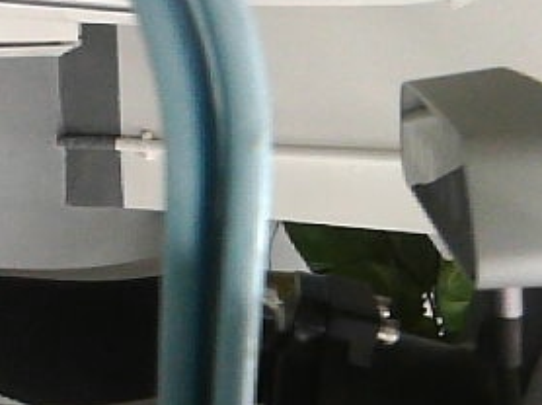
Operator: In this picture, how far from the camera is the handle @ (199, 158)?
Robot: 8.6 centimetres
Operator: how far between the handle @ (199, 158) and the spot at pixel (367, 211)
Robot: 126.0 centimetres
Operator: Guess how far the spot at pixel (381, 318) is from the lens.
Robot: 19.9 centimetres
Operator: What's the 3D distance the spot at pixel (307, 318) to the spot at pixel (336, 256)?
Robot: 140.9 centimetres
